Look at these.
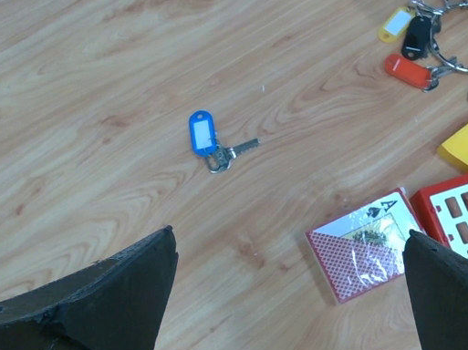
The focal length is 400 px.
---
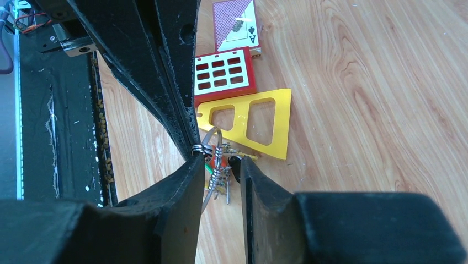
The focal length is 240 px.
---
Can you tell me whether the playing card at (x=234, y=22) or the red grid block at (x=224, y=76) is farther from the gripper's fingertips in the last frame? the playing card
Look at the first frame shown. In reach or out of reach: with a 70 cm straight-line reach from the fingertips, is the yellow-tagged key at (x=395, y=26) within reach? yes
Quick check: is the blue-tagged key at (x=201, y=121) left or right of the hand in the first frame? left
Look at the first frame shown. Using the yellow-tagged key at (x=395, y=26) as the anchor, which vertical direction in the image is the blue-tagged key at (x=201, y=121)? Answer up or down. down
